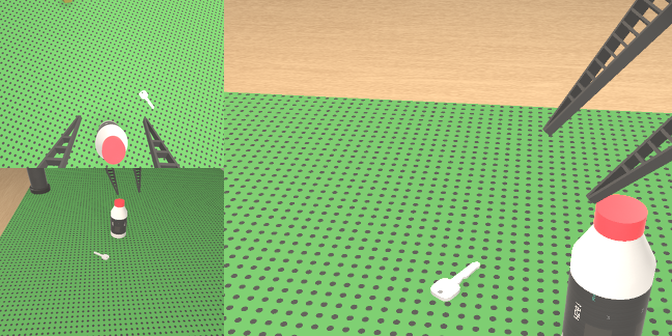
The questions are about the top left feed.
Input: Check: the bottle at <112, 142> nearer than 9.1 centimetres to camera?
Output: no
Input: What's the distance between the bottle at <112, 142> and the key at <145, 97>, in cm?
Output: approximately 16.4 centimetres
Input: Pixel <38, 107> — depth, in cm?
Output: approximately 25.8 centimetres
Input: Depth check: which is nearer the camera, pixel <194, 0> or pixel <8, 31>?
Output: pixel <8, 31>
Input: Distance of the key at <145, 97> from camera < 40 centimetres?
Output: yes
